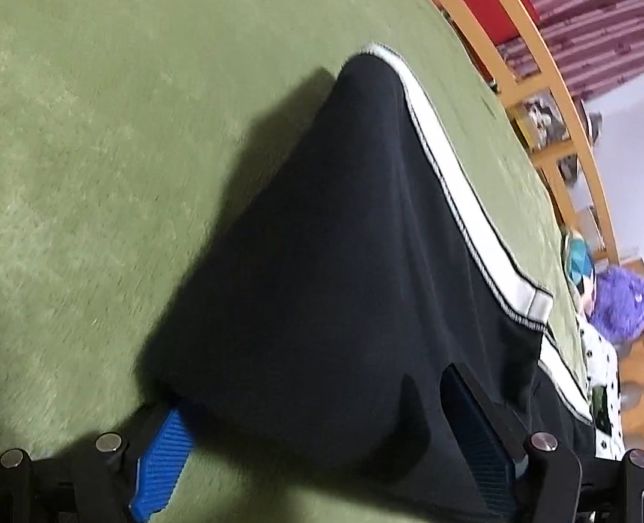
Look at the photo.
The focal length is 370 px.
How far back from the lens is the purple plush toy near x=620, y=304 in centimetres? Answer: 120.2 cm, roughly.
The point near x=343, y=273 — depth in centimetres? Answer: Approximately 12.0 cm.
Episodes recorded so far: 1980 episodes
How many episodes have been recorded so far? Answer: 1980 episodes
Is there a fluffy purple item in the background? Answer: Yes, a fluffy purple item is visible on the right side.
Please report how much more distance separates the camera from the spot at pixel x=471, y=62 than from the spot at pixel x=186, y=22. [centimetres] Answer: That's about 74.4 cm.
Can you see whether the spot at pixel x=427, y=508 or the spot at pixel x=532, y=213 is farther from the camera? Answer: It would be the spot at pixel x=532, y=213.
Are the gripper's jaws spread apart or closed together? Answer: The gripper's jaws are spread apart.
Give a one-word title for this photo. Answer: Laundry
